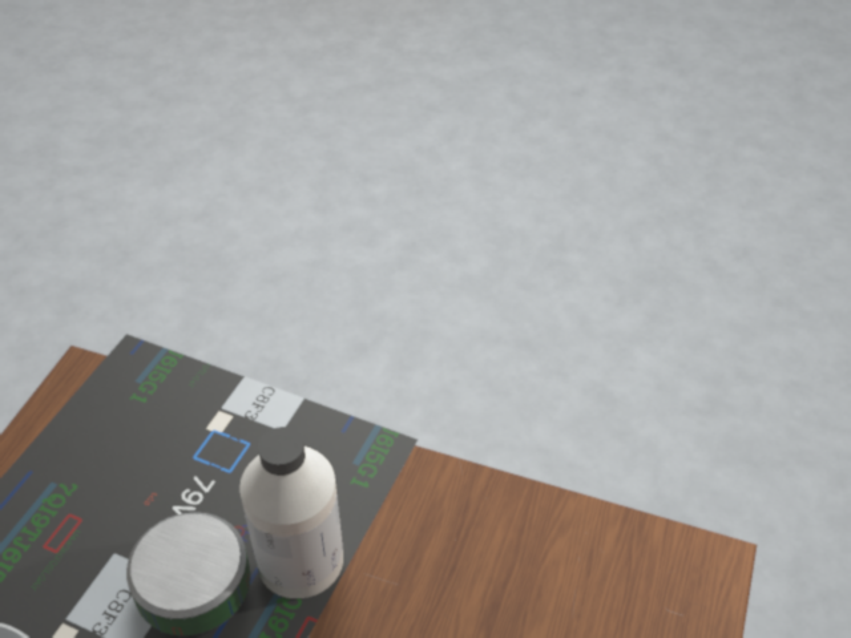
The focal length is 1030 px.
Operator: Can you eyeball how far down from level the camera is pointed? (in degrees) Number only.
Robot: 47
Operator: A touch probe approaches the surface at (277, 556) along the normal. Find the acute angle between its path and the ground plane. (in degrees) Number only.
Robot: 0
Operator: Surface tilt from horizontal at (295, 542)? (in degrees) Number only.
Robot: 90
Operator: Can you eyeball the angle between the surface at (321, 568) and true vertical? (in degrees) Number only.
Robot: 0
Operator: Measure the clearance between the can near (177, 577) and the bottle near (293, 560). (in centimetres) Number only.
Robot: 0.5
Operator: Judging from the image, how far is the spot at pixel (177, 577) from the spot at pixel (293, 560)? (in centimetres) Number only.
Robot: 8.6
